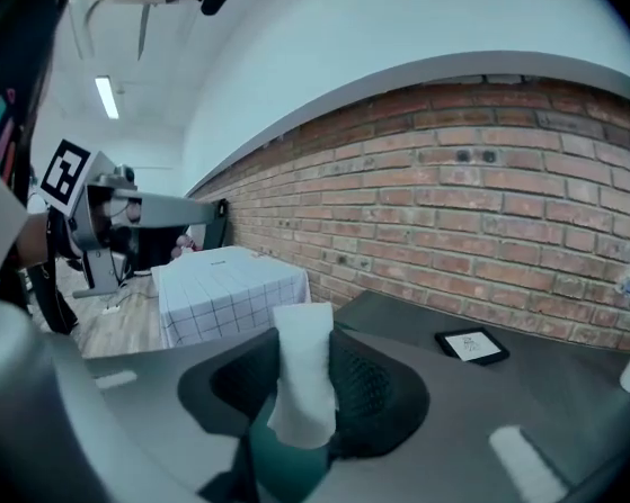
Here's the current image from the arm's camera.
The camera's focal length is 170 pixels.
In terms of distance to the camera, between the point at x=286, y=120 and the point at x=299, y=358 the larger belongs to the point at x=286, y=120.
The straight-line distance between the point at x=343, y=92 and the point at x=186, y=117 is 383.9 centimetres.
The point at x=240, y=138 appears at a camera distance of 81.0 centimetres.
